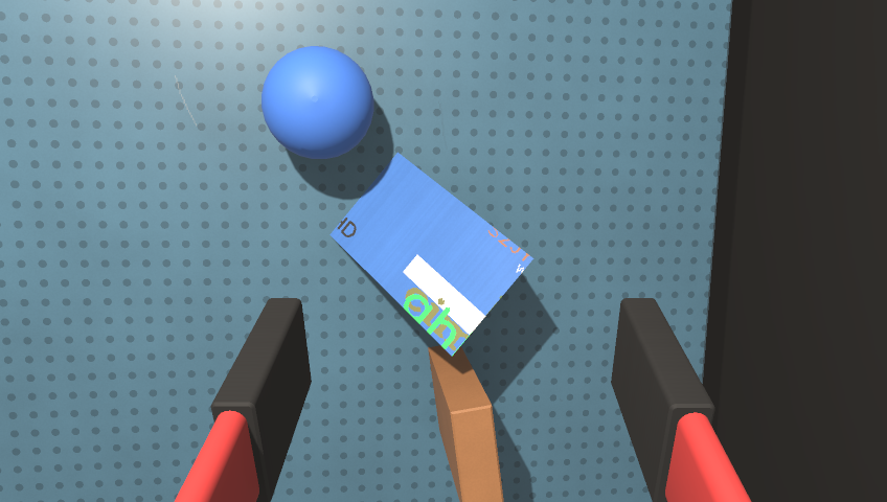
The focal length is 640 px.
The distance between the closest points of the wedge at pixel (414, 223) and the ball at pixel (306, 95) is 2.4 centimetres.
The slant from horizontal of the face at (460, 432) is 1 degree.
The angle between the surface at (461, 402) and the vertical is 0 degrees.
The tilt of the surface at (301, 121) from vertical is 64 degrees.
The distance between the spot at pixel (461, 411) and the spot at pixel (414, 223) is 9.3 centimetres.
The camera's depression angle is 79 degrees.
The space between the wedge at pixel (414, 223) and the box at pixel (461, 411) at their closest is 1.5 centimetres.
